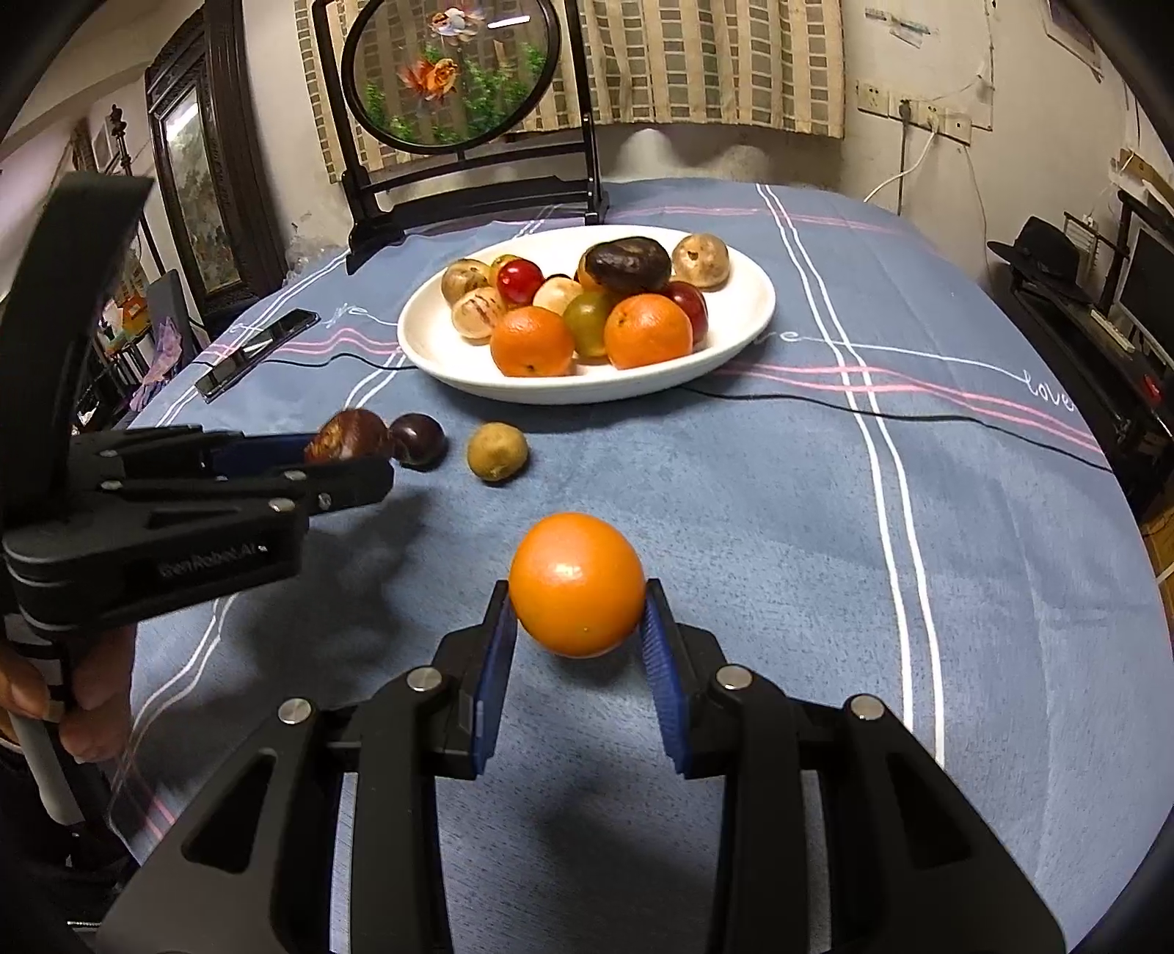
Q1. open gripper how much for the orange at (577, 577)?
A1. 3.4 cm

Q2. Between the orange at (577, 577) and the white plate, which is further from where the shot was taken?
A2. The white plate

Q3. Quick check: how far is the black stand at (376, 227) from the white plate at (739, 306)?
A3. 54.9 cm

